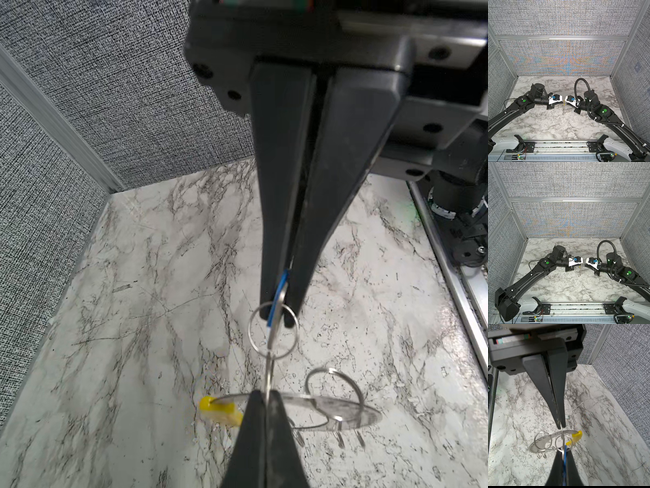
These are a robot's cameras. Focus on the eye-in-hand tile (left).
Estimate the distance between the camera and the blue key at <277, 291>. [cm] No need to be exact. Approx. 10 centimetres
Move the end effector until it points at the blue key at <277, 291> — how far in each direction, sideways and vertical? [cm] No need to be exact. Right 1 centimetre, up 3 centimetres
